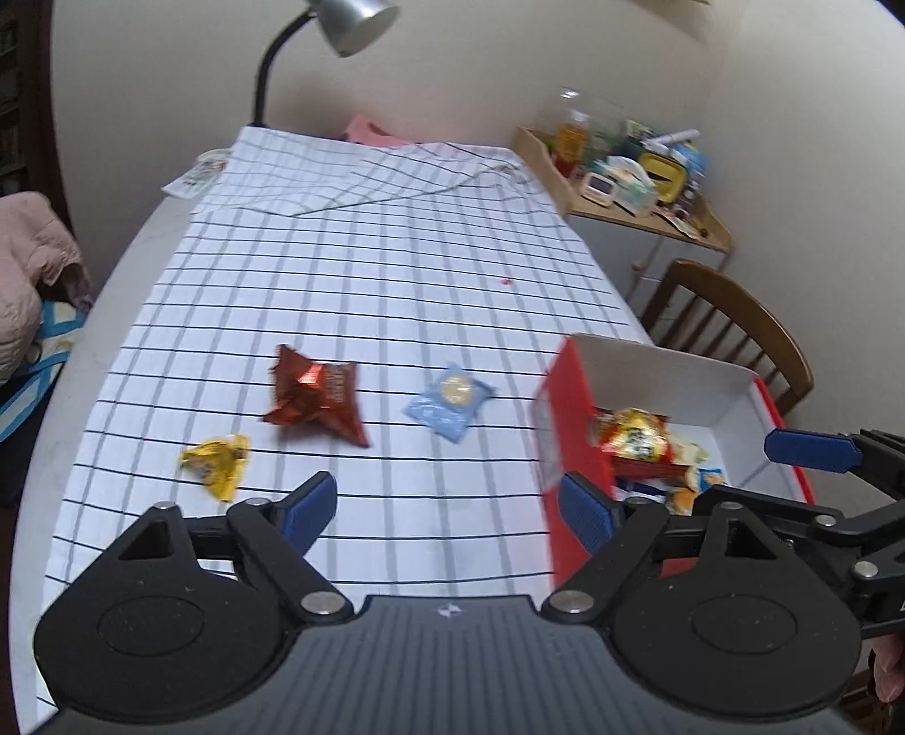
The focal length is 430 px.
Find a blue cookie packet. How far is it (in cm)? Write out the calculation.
Location: (447, 406)
Edge pixels: (430, 428), (469, 375)
Span in pixels = sqrt((469 - 430)^2 + (428 - 375)^2) = 66 px
Actual span: about 6.9 cm
Depth = focal length * actual span / span in pixels = 430 * 6.9 / 66 = 45.0 cm
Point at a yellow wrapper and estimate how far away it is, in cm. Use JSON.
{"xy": [221, 460], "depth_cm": 31.0}
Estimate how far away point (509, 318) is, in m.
0.555
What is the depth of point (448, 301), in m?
0.553
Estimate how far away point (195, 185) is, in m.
0.639
